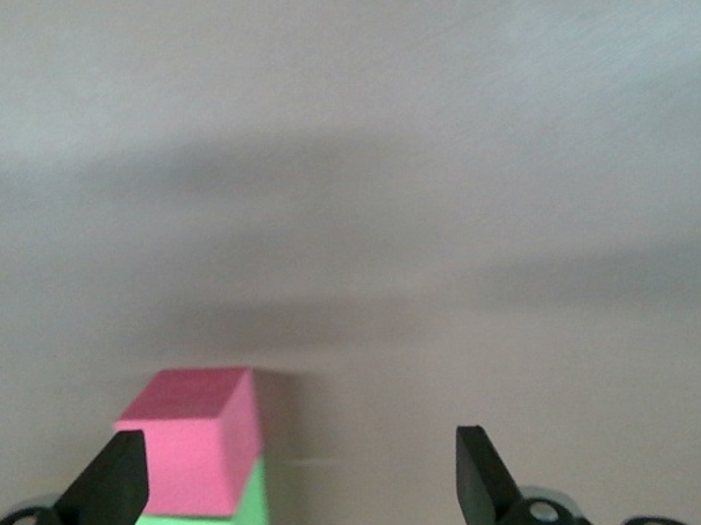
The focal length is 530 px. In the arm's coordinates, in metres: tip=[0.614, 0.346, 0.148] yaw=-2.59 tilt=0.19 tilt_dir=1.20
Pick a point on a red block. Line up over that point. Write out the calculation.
Red block: pixel (192, 439)
Where the gripper would land: (355, 287)
Gap right in the picture: about -0.079 m
Gap up in the picture: about -0.066 m
Picture right, in the arm's axes = (cos(yaw), sin(yaw)) = (cos(-2.59), sin(-2.59)) = (-0.852, -0.524)
Picture up, in the arm's axes = (-sin(yaw), cos(yaw)) = (0.524, -0.852)
Move = gap right * picture right + gap up * picture up = -0.079 * (-0.852, -0.524) + (-0.066) * (0.524, -0.852) = (0.033, 0.098) m
New position = tip + move = (0.614, 0.346) + (0.033, 0.098) = (0.647, 0.444) m
Distance to move = sqrt(0.033^2 + 0.098^2) = 0.103 m
Lined up before the move (within 0.02 m)? 0.103 >= 0.02, so no
